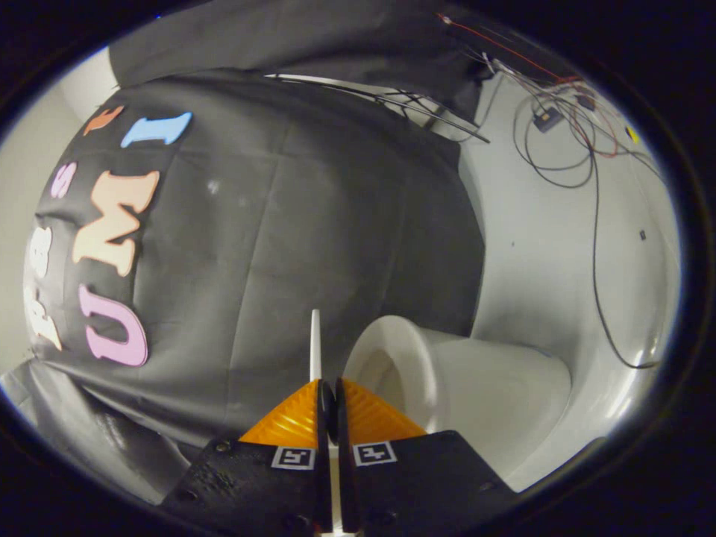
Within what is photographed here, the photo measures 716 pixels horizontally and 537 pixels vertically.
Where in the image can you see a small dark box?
(547, 118)

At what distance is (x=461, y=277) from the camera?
66.8 centimetres

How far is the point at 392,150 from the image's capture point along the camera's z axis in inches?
26.32

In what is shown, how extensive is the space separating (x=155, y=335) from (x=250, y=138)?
714mm

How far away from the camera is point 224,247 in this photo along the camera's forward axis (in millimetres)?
532

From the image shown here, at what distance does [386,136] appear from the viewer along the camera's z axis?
67.8 centimetres

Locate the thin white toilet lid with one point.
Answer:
(315, 347)

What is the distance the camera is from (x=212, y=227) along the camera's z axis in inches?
20.60

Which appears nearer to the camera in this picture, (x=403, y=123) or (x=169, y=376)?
(x=169, y=376)

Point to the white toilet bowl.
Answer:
(444, 373)

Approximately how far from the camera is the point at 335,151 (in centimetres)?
60.8

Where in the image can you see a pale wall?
[541, 246]

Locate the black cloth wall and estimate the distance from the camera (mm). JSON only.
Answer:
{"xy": [295, 239], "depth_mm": 575}

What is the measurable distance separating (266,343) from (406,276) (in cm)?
42.0

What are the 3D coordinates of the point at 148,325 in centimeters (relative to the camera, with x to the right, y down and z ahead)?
(-57.7, 18.2, 45.8)

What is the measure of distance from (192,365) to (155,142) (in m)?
0.842

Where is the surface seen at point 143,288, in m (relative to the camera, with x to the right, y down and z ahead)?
(-0.577, 0.058, 0.454)

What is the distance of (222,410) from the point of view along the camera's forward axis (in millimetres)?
502

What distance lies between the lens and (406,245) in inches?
25.39

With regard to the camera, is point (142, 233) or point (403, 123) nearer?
point (142, 233)

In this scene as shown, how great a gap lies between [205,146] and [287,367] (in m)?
0.773
